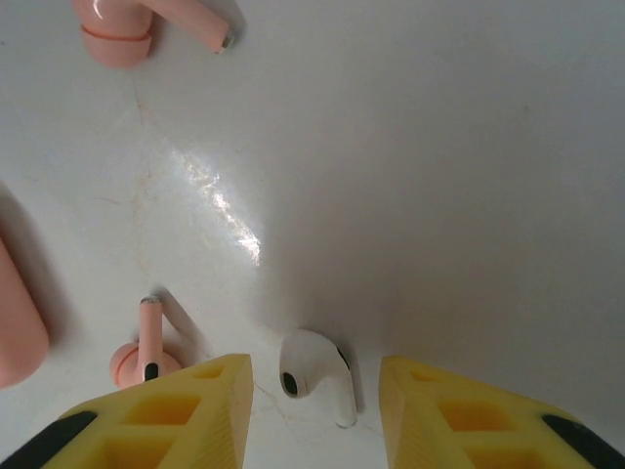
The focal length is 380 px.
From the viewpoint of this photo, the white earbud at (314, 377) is 3.6 in away.
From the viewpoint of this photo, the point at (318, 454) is 4.6 in away.
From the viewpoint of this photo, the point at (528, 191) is 3.0 in away.
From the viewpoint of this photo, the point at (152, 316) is 4.1 in away.
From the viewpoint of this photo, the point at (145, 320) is 4.1 in away.
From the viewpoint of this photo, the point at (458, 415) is 2.8 in away.
